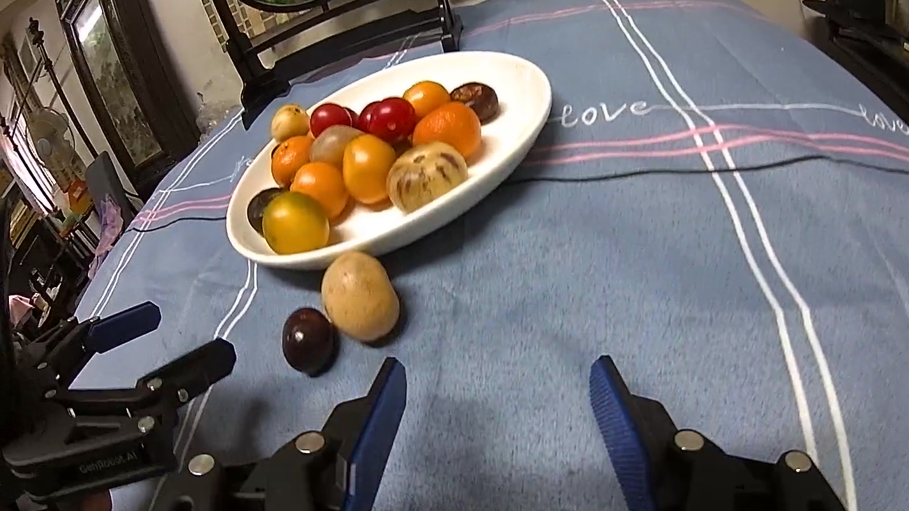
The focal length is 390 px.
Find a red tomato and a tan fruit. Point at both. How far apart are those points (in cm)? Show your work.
Red tomato: pixel (390, 118), depth ≈ 22.3 cm
Tan fruit: pixel (429, 170), depth ≈ 19.5 cm
Difference in the image plane ≈ 5.2 cm
Depth difference = 22.3 - 19.5 = 2.8 cm
Straight-line distance = √(difference in the image plane² + depth difference²) = √(5.2² + 2.8²) = 5.9 cm
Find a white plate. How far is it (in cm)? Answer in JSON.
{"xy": [521, 83], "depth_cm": 27.1}
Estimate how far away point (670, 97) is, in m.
0.248
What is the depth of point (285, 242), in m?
0.188
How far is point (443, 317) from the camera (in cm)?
17.8
